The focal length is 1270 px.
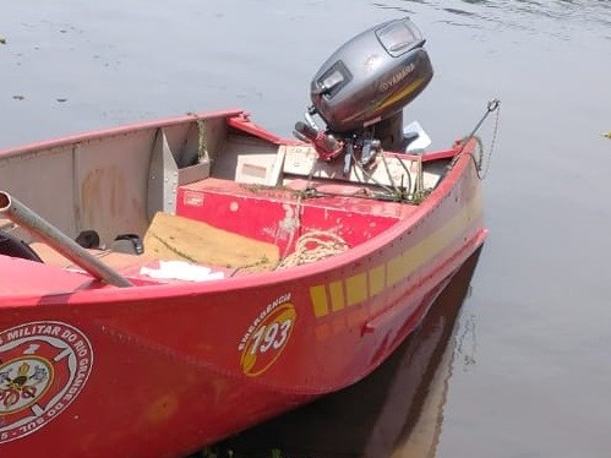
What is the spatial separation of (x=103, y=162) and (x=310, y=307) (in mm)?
1906

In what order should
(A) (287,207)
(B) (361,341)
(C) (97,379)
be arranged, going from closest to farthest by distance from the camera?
(C) (97,379)
(B) (361,341)
(A) (287,207)

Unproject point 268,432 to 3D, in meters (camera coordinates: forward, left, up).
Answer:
(5.53, 0.16, -0.89)

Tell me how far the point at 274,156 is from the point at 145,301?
3.38m

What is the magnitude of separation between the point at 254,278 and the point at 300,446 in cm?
129

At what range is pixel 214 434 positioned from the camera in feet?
15.4

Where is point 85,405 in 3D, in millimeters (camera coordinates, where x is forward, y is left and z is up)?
(4086, 703, -566)

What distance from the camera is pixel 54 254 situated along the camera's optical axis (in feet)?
18.8

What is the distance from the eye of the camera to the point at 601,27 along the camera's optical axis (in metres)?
14.9

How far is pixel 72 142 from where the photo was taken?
6.09 metres

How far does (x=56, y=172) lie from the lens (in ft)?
19.8

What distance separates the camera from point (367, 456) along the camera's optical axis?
5.61m

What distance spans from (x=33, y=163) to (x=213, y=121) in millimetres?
1745

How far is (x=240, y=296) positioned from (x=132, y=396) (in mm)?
518

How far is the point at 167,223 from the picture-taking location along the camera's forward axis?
6604mm

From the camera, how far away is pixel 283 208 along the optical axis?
6.75m

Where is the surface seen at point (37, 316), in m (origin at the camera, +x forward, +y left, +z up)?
(3.79, 0.79, -0.26)

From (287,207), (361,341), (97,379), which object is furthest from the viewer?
(287,207)

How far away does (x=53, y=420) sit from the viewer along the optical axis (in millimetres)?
4026

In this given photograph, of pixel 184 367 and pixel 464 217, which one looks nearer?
pixel 184 367

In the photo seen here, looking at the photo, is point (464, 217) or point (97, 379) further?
point (464, 217)

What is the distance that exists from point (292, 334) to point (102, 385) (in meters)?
1.01
